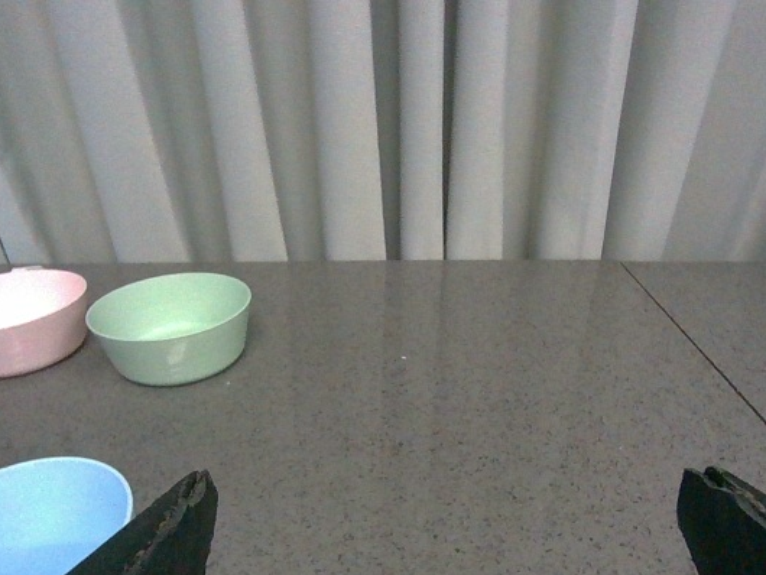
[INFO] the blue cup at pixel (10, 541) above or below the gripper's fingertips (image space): Below.
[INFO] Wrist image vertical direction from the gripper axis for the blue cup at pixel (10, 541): Down.
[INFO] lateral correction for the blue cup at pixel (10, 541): Left.
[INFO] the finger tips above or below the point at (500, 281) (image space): Below.
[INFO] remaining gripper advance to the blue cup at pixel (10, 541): 79 millimetres.
